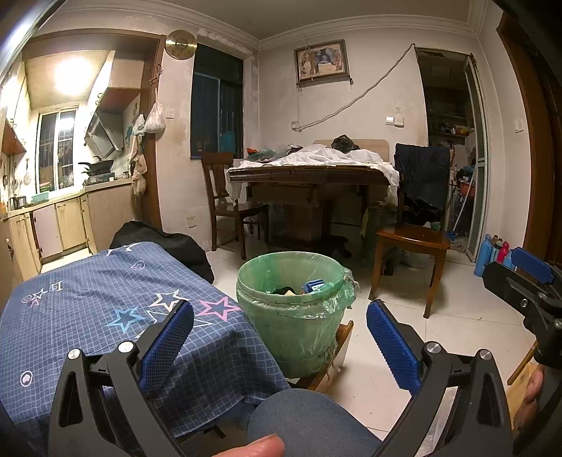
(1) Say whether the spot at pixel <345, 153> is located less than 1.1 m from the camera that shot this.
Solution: nope
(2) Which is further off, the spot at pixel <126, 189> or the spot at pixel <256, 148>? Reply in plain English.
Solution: It's the spot at pixel <256, 148>.
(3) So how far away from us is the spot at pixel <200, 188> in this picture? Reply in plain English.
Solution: The spot at pixel <200, 188> sits about 1.82 m away.
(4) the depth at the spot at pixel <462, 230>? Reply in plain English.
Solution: Approximately 1.96 m.
